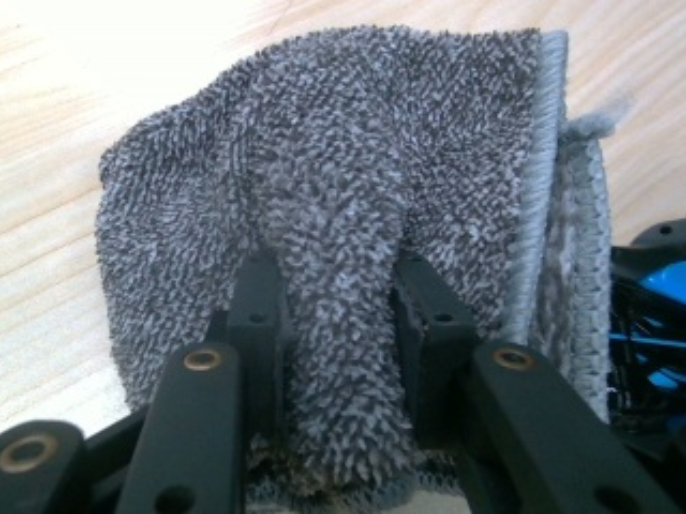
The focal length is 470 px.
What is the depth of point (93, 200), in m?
0.151
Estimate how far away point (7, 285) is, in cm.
13.8
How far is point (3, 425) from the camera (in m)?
0.124
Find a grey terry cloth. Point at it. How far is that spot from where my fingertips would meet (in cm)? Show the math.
Where the fingertips would meet: pixel (327, 288), depth: about 11.4 cm
Grey terry cloth: pixel (376, 142), depth: about 8.9 cm
Forward = object depth - fingertip depth = 8.9 - 11.4 = -2.5 cm
Right of the fingertips: about 0.7 cm
Down from the fingertips: about -2.9 cm
Straight-line distance = sqrt(forward^2 + right^2 + down^2) = sqrt((-2.5)^2 + 0.7^2 + (-2.9)^2) = 3.9 cm
